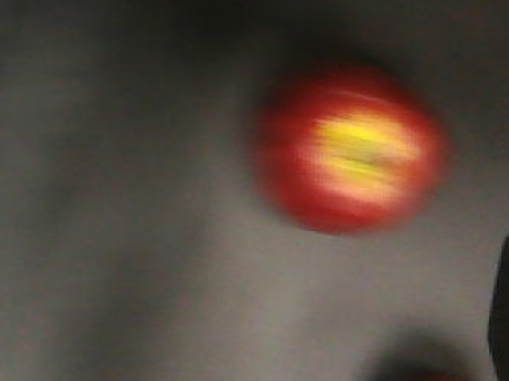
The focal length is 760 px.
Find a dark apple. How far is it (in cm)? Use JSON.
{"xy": [350, 149], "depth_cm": 30.1}
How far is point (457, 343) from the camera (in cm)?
36.8
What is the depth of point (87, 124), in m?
0.363
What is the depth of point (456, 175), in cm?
37.2
